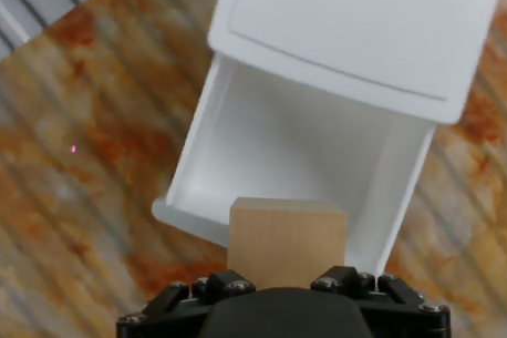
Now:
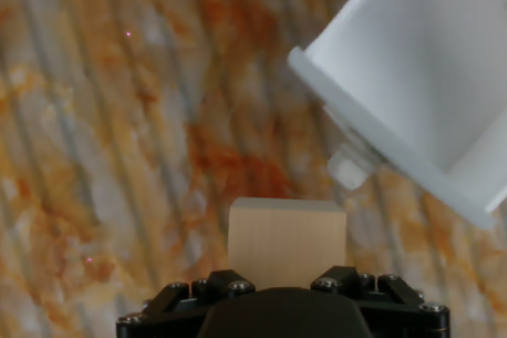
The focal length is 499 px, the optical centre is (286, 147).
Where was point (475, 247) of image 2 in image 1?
[428, 264]
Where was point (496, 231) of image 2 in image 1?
[439, 239]
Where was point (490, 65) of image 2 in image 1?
[352, 120]
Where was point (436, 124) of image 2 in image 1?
[327, 189]
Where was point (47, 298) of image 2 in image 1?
out of view
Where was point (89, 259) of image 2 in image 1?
out of view
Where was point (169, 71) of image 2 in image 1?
[90, 217]
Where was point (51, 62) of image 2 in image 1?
out of view
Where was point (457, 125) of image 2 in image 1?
[345, 182]
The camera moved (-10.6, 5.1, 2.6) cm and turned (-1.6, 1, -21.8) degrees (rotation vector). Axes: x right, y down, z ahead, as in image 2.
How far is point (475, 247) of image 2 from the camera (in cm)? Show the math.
Same point in image 1: (428, 264)
Lens distortion: small
Corrected for the turn = (428, 264) rotated by (1.6, -1, 21.8) degrees = (368, 291)
Disparity in x = 368 - 475 = -107 px
Pixels from centre = 368 - 286 = 82 px
Depth = (focal length * move right - pixels from centre * move ahead) / disparity = (499 * (-10.6) - 82 * 2.6) / (-107) = (-5289.4 - 213.2) / (-107) = -5502.6 / (-107) = 51.4 cm
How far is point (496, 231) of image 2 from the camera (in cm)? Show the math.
Same point in image 1: (439, 239)
Lens distortion: small
Corrected for the turn = (439, 239) rotated by (1.6, -1, 21.8) degrees = (387, 273)
Disparity in x = 387 - 496 = -109 px
Pixels from centre = 387 - 286 = 101 px
Depth = (focal length * move right - pixels from centre * move ahead) / disparity = (499 * (-10.6) - 101 * 2.6) / (-109) = (-5289.4 - 262.6) / (-109) = -5552 / (-109) = 50.9 cm
